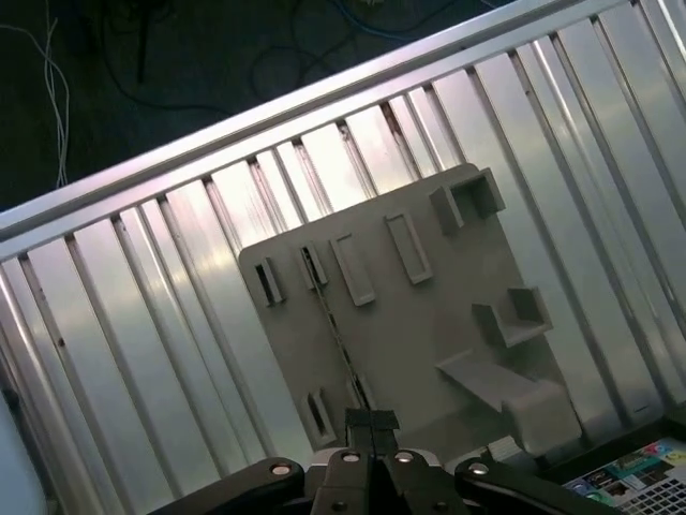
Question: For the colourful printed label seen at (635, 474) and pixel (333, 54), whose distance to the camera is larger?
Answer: Pixel (333, 54).

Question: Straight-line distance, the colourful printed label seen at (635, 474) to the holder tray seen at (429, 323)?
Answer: I'd say 18.1 cm.

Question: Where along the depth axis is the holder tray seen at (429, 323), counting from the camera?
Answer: The depth is 33.7 cm.

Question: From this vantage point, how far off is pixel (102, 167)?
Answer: Looks like 117.4 cm.

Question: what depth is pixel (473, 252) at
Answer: 34.1 cm from the camera.

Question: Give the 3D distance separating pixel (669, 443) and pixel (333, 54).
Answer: Looks like 118.3 cm.

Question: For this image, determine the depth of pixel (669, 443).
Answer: About 31.9 cm from the camera.

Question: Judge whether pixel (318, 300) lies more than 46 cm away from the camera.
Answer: nope

